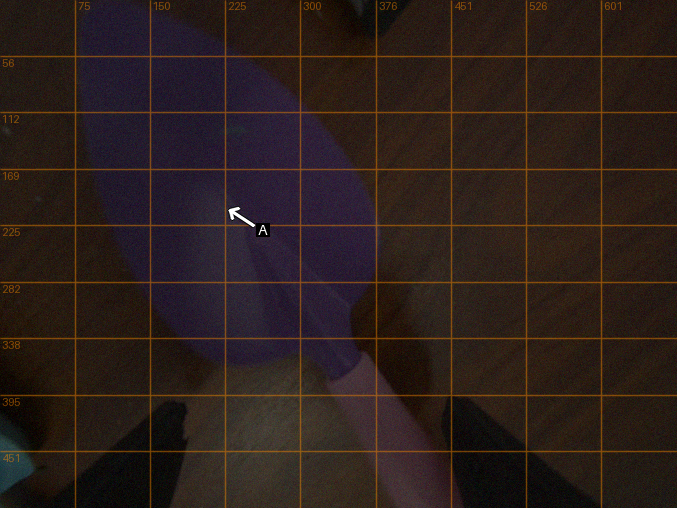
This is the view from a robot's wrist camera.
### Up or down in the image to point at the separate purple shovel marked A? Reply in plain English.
Go up to aim at the separate purple shovel marked A.

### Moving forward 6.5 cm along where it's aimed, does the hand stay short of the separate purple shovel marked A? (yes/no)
No.

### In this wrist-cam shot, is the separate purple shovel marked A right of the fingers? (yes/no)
No.

